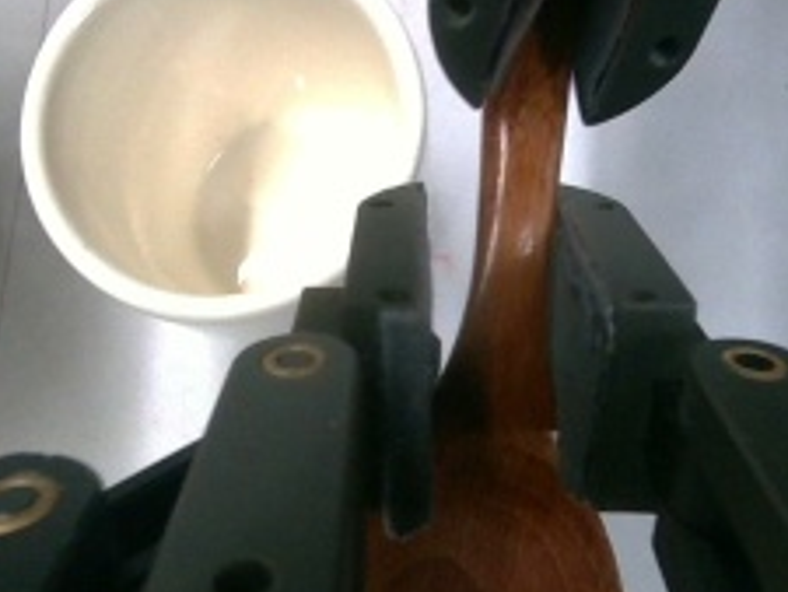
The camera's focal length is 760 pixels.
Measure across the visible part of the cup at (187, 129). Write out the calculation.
Physical span ≈ 6.2 cm
Edge pixels: (22, 129), (422, 129)
Apparent span = 422 - 22 = 400 px
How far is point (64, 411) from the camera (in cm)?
18.2
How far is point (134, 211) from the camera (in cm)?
14.3
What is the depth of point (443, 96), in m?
0.189
